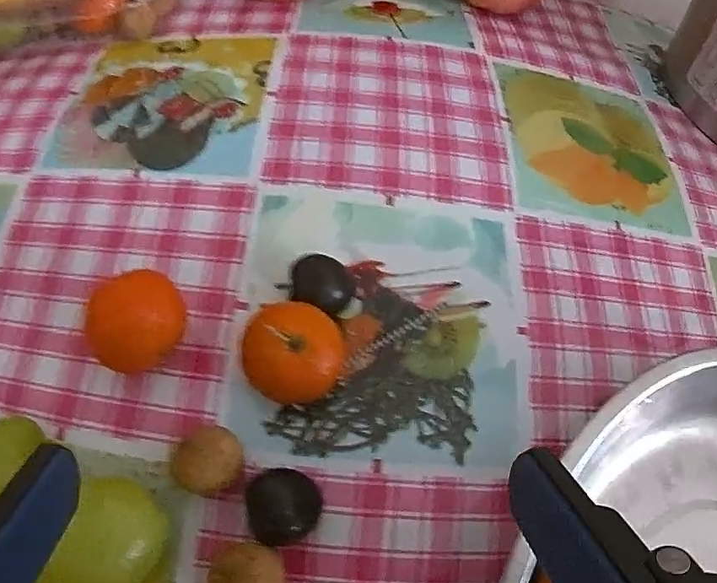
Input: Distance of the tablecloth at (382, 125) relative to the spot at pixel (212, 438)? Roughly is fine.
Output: The distance is about 18 cm.
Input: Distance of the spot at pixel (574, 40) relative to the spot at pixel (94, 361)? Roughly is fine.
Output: The distance is about 38 cm.
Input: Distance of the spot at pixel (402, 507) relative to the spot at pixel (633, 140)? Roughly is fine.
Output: The distance is about 25 cm.
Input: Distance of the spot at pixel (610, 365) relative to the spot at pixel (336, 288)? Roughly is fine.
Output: The distance is about 13 cm.
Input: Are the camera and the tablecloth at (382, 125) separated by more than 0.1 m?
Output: yes
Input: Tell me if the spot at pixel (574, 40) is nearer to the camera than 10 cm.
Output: no
